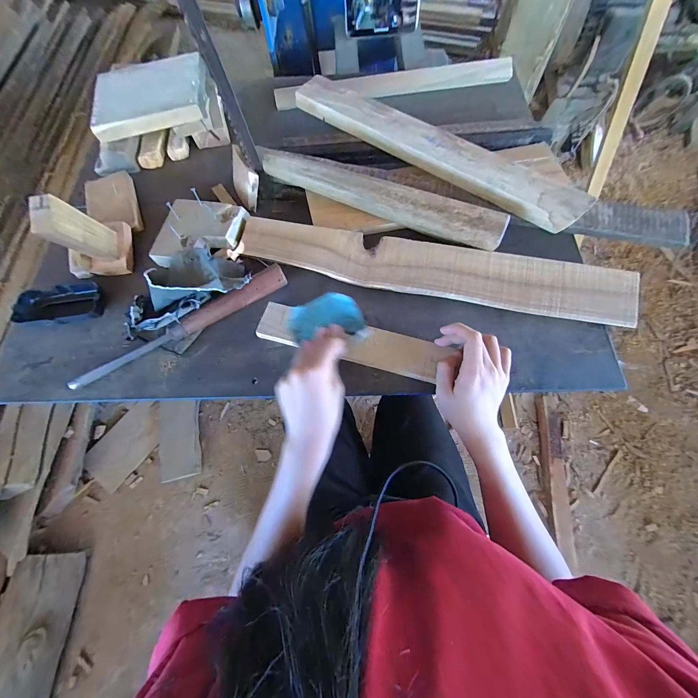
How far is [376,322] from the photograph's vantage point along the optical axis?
0.396 m

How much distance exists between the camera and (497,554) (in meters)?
0.258

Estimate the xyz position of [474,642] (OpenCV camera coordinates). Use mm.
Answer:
(78, 182, 184)

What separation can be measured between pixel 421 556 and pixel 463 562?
0.037 metres

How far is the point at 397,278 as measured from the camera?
1.290 feet

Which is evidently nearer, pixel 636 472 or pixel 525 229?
pixel 525 229

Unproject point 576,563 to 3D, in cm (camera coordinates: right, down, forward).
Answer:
(69.8, 65.9, 91.2)

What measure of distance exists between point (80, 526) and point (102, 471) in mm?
167

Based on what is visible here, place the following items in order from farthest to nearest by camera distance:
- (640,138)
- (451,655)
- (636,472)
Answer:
1. (640,138)
2. (636,472)
3. (451,655)

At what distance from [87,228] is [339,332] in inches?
13.62

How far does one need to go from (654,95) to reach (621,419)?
138.9cm

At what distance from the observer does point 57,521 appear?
0.966 m

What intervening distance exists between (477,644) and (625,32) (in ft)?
5.139

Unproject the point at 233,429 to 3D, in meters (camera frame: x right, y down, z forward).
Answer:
(-0.416, 0.293, 1.075)

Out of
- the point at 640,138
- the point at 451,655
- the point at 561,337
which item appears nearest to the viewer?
the point at 451,655

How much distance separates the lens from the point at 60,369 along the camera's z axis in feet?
1.249

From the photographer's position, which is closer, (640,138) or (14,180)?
(14,180)

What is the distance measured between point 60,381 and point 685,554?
5.478 feet

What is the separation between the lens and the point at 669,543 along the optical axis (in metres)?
0.950

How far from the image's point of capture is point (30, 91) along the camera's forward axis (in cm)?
117.7

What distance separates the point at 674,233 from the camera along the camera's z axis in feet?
1.267

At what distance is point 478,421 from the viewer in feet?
1.065
